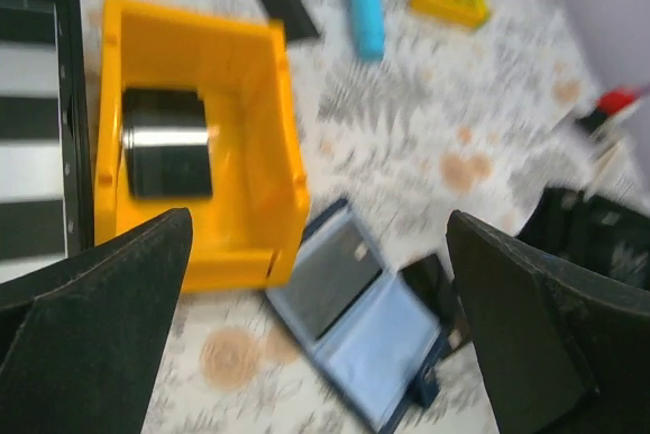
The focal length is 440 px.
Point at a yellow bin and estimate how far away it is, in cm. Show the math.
Position in the image: (158, 46)
Opposite edges: (196, 291), (210, 16)
Apparent size = sqrt((210 - 196)^2 + (291 - 16)^2) = 275 px
Actual size: about 18.1 cm
Depth = focal length * actual size / apparent size = 440 * 18.1 / 275 = 29.0 cm
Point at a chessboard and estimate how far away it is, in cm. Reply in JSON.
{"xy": [31, 164], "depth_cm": 26.6}
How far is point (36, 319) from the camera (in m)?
0.069
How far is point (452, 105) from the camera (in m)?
0.505
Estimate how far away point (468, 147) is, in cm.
48.9
